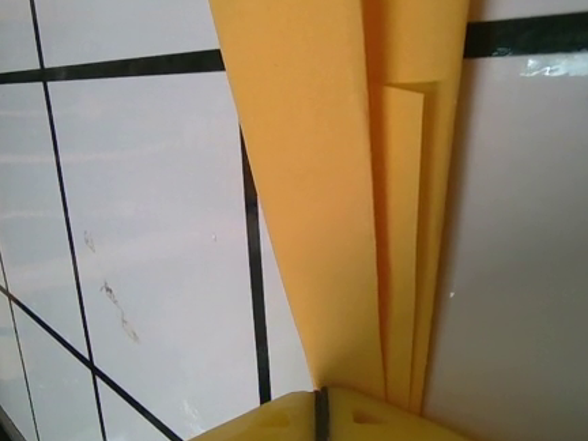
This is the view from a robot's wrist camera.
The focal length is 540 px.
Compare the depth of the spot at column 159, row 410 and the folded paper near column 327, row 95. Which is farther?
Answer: The more distant is the spot at column 159, row 410.
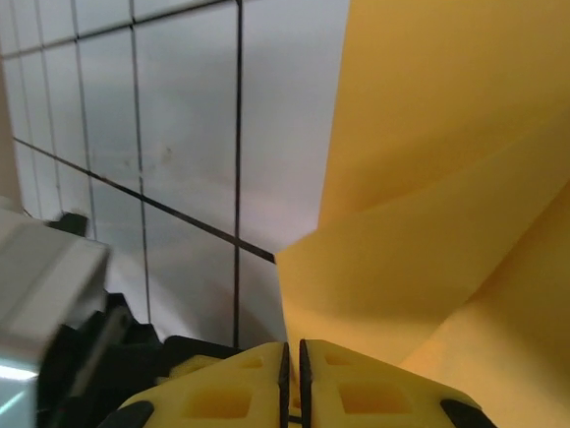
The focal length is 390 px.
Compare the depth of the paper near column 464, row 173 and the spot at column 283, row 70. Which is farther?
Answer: The more distant is the spot at column 283, row 70.
